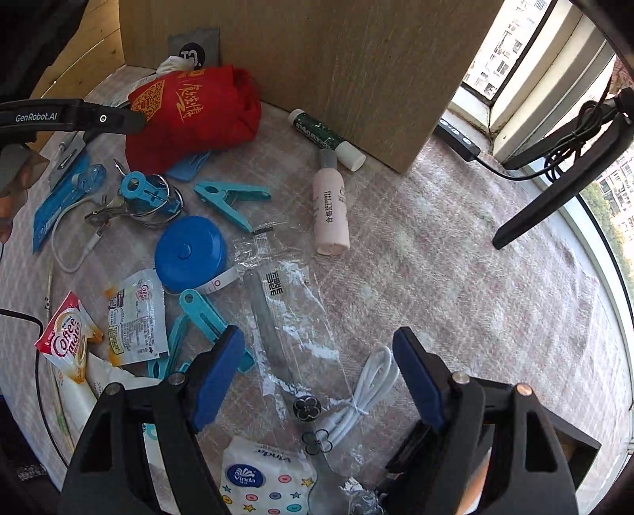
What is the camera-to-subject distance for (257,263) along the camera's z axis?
14.5cm

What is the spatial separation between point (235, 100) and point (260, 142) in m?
0.043

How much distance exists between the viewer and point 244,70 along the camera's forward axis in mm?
152

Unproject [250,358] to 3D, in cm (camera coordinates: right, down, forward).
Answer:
(-3.7, 5.2, 12.4)

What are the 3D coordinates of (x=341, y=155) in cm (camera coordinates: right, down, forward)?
(1.6, -7.5, 15.6)

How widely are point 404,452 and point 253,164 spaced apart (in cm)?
22.2

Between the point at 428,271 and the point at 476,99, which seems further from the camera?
the point at 476,99

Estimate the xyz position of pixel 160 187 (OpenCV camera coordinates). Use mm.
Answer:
(-109, -53, 136)

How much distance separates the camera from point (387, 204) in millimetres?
160

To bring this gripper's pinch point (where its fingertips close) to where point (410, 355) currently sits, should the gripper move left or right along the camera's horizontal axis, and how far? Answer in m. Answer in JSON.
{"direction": "right", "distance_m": 0.037}

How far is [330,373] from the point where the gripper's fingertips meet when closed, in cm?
2.7

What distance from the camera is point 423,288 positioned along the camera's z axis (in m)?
0.145

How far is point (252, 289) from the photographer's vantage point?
0.461ft

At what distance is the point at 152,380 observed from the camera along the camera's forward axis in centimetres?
10.6

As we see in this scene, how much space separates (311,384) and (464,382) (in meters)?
0.086

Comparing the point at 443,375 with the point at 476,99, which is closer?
the point at 443,375

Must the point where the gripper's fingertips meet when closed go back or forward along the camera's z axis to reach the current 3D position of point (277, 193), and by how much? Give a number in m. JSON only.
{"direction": "forward", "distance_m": 0.028}

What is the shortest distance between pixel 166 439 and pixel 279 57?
0.227 metres

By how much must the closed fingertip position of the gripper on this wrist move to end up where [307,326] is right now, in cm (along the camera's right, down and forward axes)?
(-0.7, -0.1, 0.7)

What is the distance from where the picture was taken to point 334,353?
0.133 meters

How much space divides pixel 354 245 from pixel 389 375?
0.263ft

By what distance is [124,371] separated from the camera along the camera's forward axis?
106 millimetres

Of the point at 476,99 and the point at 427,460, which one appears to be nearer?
the point at 427,460

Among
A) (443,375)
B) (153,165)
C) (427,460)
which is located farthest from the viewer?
(153,165)

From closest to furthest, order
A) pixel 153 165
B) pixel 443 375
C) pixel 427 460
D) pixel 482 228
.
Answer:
pixel 443 375 → pixel 427 460 → pixel 153 165 → pixel 482 228

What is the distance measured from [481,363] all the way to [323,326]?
117mm

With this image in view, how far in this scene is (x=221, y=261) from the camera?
0.442 feet
